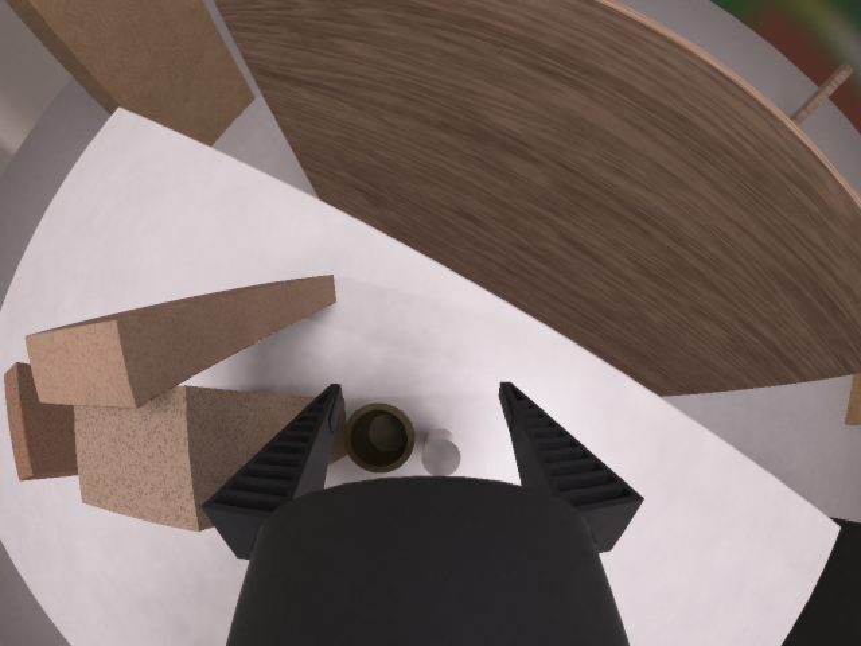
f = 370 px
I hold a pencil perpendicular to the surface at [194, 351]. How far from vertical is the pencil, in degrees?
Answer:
Around 90°
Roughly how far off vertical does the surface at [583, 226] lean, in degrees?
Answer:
Around 0°
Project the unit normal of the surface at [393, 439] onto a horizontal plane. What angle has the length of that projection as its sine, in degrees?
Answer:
Around 1°
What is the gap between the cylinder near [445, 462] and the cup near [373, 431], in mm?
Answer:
Around 7 millimetres
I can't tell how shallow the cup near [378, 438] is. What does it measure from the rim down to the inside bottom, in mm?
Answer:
Around 43 millimetres
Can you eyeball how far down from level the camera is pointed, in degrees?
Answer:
Around 78°
